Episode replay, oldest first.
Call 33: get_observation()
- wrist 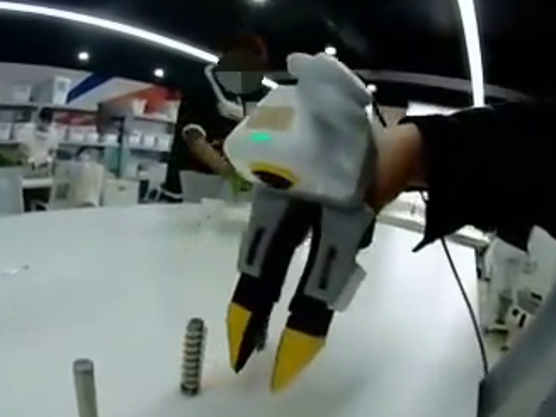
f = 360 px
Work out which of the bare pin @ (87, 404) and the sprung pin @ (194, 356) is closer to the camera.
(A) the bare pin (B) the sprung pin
(A) the bare pin
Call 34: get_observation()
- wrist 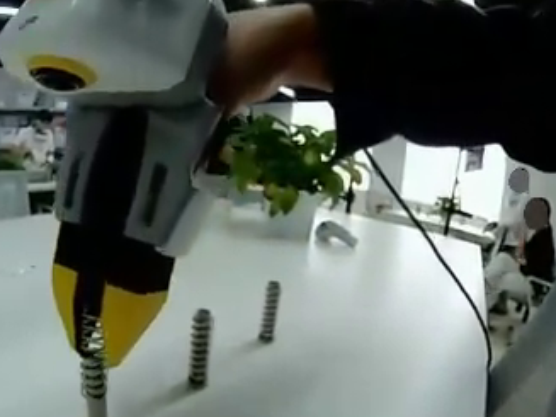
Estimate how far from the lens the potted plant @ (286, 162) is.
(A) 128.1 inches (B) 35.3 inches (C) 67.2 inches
(B) 35.3 inches
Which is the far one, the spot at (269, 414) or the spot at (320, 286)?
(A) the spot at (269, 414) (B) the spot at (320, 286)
(B) the spot at (320, 286)
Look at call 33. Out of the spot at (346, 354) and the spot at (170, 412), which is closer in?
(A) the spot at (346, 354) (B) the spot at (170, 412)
(B) the spot at (170, 412)
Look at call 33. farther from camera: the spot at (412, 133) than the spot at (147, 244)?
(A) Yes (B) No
(B) No
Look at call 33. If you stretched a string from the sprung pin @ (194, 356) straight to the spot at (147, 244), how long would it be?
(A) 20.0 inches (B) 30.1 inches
(A) 20.0 inches
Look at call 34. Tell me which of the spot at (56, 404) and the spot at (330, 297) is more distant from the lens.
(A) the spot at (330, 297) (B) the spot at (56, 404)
(A) the spot at (330, 297)
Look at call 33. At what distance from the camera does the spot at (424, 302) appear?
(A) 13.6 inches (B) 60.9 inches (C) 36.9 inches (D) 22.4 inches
(D) 22.4 inches
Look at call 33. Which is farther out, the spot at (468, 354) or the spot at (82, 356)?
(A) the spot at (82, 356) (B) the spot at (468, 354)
(B) the spot at (468, 354)
